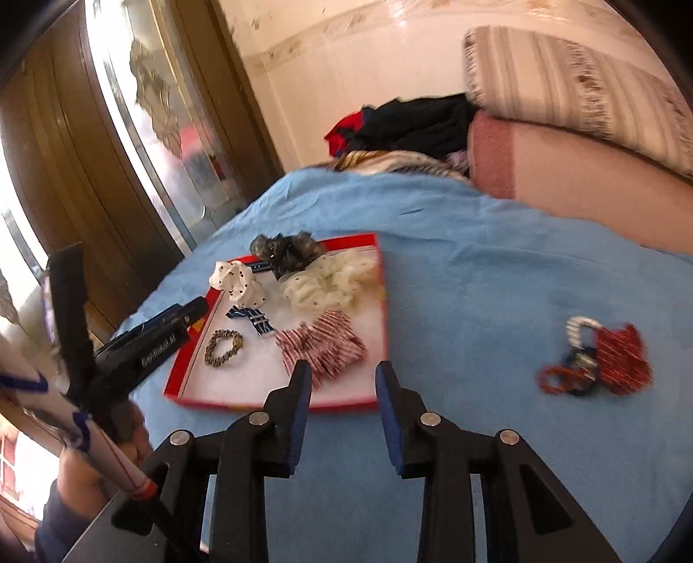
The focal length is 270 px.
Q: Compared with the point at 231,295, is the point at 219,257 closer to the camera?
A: no
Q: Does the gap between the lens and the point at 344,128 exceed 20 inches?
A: yes
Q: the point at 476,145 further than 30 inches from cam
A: no
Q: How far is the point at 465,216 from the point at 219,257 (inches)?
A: around 19.3 inches
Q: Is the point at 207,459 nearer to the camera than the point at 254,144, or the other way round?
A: the point at 207,459
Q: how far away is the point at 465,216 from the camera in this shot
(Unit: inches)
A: around 16.4 inches
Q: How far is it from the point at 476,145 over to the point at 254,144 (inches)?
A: around 35.0 inches
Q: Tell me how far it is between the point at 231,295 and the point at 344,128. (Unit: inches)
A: around 28.8 inches
